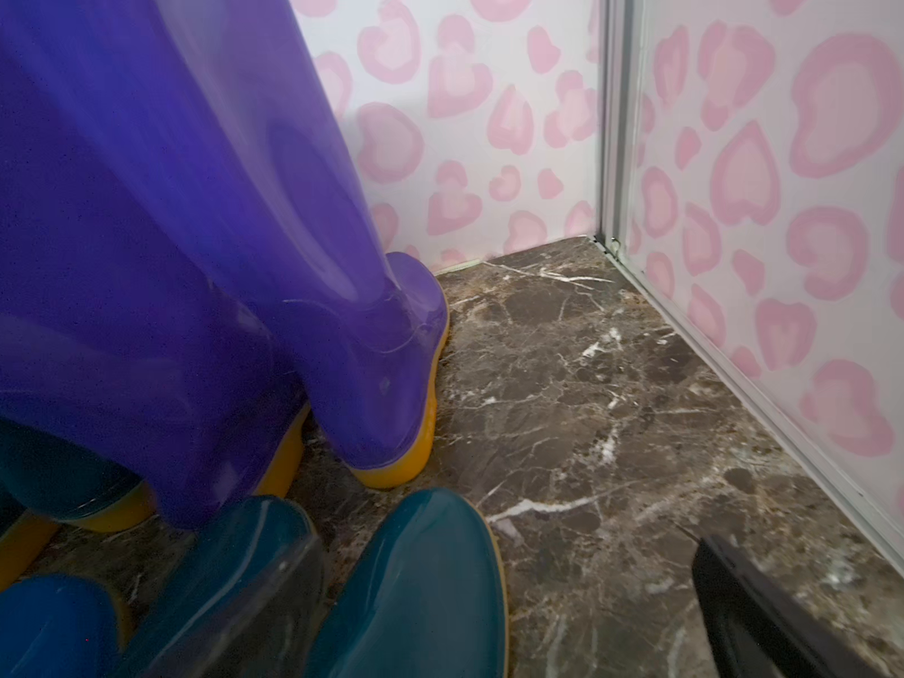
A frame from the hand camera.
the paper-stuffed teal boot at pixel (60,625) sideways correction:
left by 8.4 in
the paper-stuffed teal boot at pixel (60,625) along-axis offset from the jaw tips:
1.6 in
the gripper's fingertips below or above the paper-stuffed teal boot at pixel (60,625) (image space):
above
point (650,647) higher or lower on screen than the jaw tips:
lower
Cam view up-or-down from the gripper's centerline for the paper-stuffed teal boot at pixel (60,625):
down
